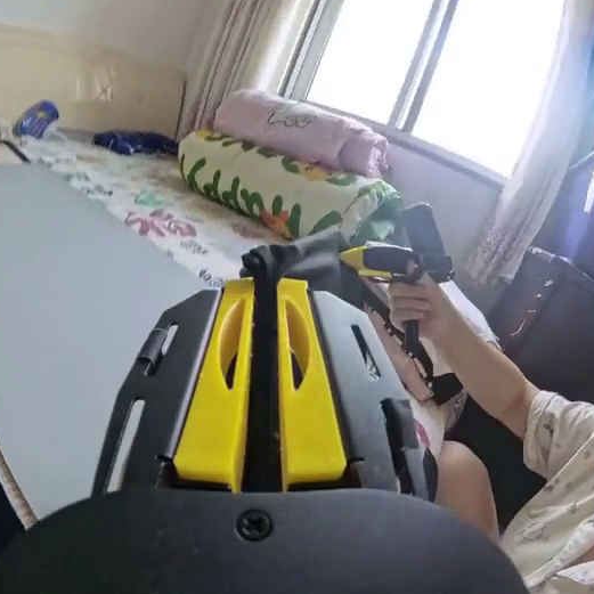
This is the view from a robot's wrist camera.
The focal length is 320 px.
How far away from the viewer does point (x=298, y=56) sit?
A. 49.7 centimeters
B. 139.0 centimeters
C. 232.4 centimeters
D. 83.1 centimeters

C.

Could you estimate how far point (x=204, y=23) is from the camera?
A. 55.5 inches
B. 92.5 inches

B.

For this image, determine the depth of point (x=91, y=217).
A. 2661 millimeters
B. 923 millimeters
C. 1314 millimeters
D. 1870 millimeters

B.

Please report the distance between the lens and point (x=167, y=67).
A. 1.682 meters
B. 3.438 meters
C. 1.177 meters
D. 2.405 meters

D.

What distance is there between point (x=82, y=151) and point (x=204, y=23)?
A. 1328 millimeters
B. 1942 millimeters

B.

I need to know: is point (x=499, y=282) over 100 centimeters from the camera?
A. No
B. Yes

B.

